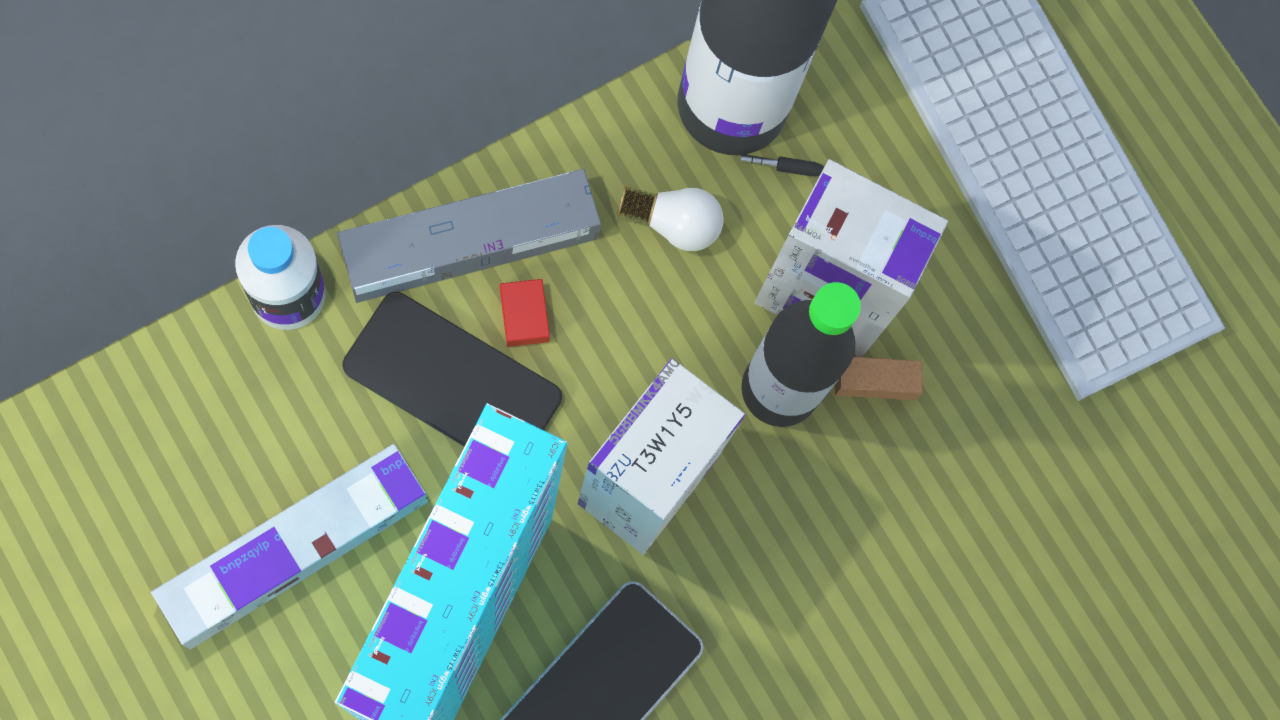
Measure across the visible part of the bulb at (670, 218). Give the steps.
Real span ≈ 8.1 cm
Edges: (617, 216), (722, 220)
Span in the image = sqrt((722 - 617)^2 + (220 - 216)^2) = 105 px
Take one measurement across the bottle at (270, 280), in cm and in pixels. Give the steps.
Real span ≈ 5.3 cm
Edges: (244, 289), (317, 265)
Span in the image = sqrt((317 - 244)^2 + (289 - 265)^2) = 77 px
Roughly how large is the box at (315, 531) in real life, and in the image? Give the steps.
Real span ≈ 19.6 cm
Edges: (169, 621), (412, 473)
Span in the image = sqrt((412 - 169)^2 + (621 - 473)^2) = 285 px
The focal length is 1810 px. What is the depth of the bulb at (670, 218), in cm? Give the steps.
Distance from the camera = focal length * real span / span in the image = 1810 * 8.1 / 105 = 139.6 cm
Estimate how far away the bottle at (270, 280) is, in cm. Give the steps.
Distance from the camera = focal length * real span / span in the image = 1810 * 5.3 / 77 = 124.6 cm
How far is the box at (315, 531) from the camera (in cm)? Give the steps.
Distance from the camera = focal length * real span / span in the image = 1810 * 19.6 / 285 = 124.5 cm
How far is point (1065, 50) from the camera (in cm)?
144.0
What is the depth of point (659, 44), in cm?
218.3
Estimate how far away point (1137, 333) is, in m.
1.382
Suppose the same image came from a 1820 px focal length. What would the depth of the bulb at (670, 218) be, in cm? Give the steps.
Distance from the camera = focal length * real span / span in the image = 1820 * 8.1 / 105 = 140.4 cm
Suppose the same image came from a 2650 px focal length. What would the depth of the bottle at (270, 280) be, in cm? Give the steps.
Distance from the camera = focal length * real span / span in the image = 2650 * 5.3 / 77 = 182.4 cm
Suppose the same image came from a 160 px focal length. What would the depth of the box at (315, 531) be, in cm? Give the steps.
Distance from the camera = focal length * real span / span in the image = 160 * 19.6 / 285 = 11.0 cm
